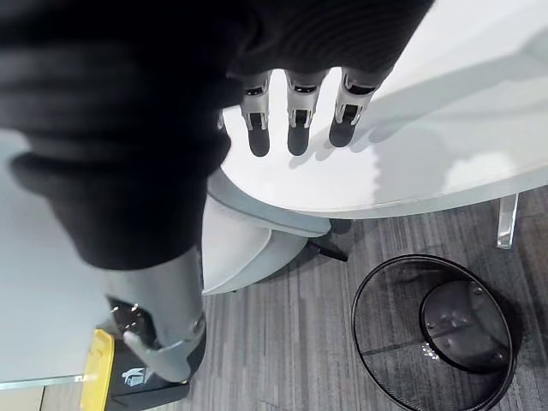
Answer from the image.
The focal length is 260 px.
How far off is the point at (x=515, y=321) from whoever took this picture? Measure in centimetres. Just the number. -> 47.4
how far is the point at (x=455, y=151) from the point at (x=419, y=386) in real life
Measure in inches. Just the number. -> 26.6
